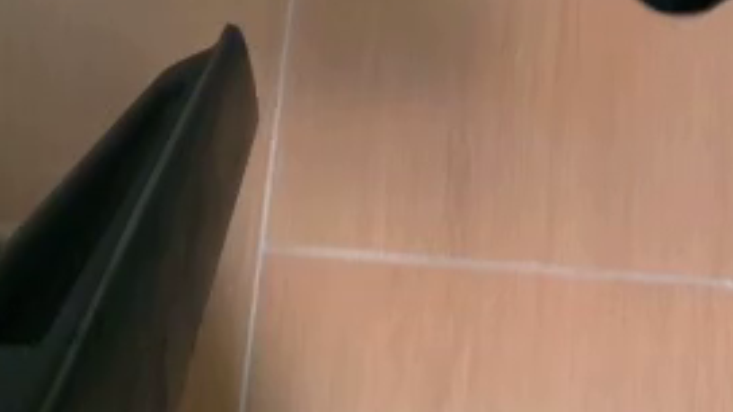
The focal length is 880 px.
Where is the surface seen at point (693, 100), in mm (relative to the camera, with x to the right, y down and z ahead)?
(277, -87, 706)

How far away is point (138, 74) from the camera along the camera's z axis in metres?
0.73

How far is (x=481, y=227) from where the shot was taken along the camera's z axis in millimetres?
704

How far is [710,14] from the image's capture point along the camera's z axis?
0.71m

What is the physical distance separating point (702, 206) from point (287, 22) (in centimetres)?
37.4

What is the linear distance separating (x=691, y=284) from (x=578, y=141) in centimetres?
14.9

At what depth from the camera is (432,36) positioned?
719mm

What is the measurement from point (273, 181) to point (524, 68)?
0.22 meters

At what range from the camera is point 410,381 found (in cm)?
69.8

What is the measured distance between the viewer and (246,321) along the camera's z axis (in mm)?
708

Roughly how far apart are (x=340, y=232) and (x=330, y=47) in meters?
0.15

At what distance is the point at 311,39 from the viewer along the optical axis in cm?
72.4

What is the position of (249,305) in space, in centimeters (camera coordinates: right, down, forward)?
(-8.5, 7.5, 70.9)

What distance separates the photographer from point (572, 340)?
0.69 metres

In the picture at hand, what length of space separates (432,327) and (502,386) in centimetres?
7.1

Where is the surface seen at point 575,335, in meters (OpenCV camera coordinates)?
(0.168, 0.103, 0.695)

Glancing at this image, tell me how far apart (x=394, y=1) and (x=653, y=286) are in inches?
12.47

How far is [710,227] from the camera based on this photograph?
2.283 ft
